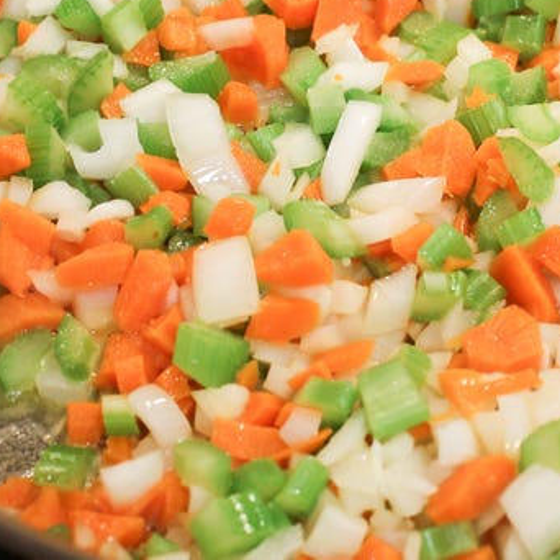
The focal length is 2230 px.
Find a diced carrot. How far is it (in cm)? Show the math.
Position in the image: (482, 387)
Edges: (442, 392), (541, 382)
Span in pixels = sqrt((541 - 442)^2 + (392 - 382)^2) = 100 px
True span ≈ 1.8 cm
Distance = focal length * true span / span in pixels = 2230 * 1.8 / 100 = 40.1 cm
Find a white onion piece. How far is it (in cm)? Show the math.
Position in the image: (202, 144)
Edges: (176, 95), (228, 194)
Span in pixels = sqrt((228 - 176)^2 + (194 - 95)^2) = 112 px
True span ≈ 2.2 cm
Distance = focal length * true span / span in pixels = 2230 * 2.2 / 112 = 43.8 cm
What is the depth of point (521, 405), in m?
0.402
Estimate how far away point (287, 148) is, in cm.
44.9
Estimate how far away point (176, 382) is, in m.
0.416
